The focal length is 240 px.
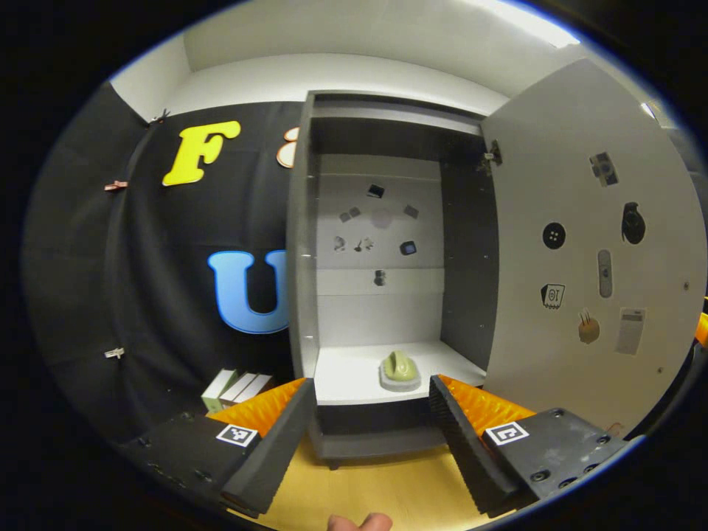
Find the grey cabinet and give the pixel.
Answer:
(302,243)

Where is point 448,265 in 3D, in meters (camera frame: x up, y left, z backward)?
(0.002, -0.272, -0.646)

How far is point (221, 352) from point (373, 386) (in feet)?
1.93

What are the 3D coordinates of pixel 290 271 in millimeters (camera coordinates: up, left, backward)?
(-9, 91, -329)

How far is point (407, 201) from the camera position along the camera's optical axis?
677 millimetres

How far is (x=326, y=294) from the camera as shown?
0.63 metres

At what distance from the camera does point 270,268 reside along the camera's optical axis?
741 millimetres

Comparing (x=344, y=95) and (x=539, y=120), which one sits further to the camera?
(x=344, y=95)

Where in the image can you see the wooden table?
[378,490]

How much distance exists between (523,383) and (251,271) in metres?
0.79

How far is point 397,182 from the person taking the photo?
2.214 feet

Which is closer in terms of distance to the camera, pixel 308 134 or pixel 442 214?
pixel 308 134

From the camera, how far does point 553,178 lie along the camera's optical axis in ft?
0.76

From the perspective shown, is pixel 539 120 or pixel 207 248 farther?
pixel 207 248

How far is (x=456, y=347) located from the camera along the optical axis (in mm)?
553

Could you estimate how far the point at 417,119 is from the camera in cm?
37.2

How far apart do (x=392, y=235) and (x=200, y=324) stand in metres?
0.73

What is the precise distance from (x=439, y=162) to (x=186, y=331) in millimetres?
1085

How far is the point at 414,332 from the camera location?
0.66 m
